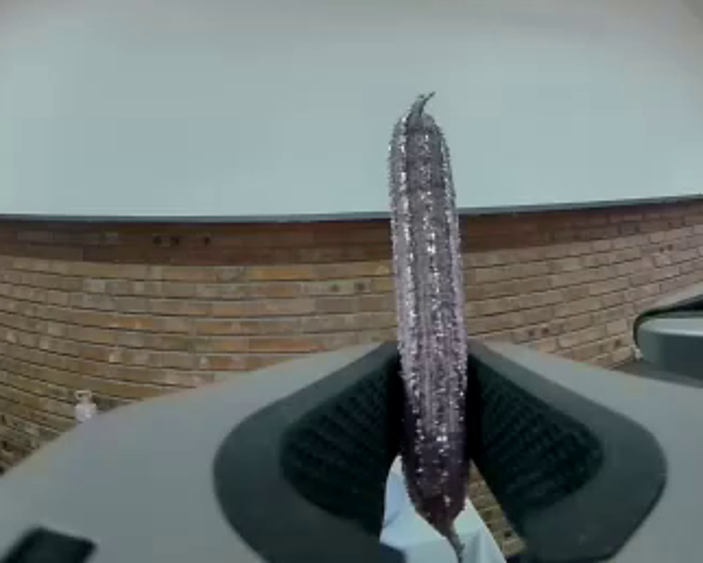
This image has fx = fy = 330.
How far do you reckon the surface at (557, 330) is from the surface at (289, 123)?
Answer: 4.4ft
How far into the scene is the surface at (372, 214), counting from the camera?
Answer: 3.7ft
The surface at (145, 241) to the surface at (291, 232), how far?
Answer: 1.9ft
How far back from the lens is the surface at (501, 289)?
Answer: 4.0ft
Estimate depth: the surface at (291, 232).
Answer: 4.1ft
Check whether the distance from the camera to the surface at (289, 123) is below 8.3ft.
Answer: yes
